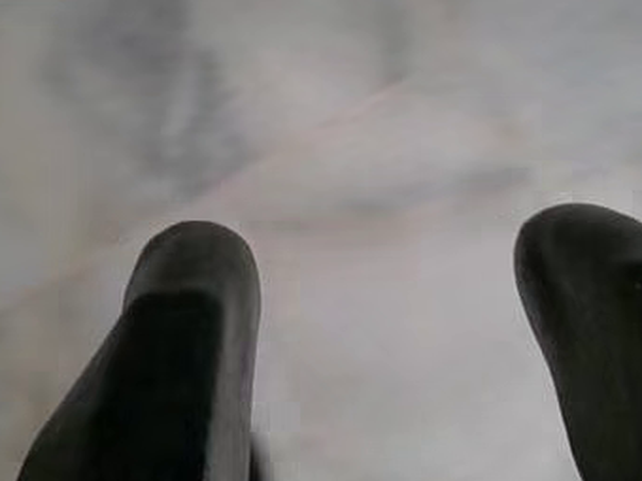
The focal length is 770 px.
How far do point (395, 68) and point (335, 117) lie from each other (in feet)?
0.255

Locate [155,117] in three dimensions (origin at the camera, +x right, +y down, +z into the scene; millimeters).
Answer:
(-151, -112, 694)

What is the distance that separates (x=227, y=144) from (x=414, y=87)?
180 millimetres

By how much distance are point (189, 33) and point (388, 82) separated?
0.194 metres

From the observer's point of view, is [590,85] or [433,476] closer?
[433,476]

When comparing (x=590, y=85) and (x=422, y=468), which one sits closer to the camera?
(x=422, y=468)

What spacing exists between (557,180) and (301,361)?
0.285 metres

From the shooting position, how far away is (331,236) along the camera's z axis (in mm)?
667

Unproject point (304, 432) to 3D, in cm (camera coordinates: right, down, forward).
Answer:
(-1.4, 16.4, 64.9)

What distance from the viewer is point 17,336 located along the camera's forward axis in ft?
2.159

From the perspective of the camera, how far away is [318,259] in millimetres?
664

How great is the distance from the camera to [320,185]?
2.212ft

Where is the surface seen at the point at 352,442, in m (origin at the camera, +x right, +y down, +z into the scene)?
(0.027, 0.172, 0.649)

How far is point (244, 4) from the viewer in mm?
729

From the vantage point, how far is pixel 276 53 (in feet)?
2.331

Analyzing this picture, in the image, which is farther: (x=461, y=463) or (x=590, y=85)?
(x=590, y=85)

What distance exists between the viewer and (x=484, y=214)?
2.228ft

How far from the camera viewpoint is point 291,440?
648 millimetres

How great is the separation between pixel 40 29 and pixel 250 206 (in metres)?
0.293

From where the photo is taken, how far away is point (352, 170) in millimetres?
679

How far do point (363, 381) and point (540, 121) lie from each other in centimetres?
29.3
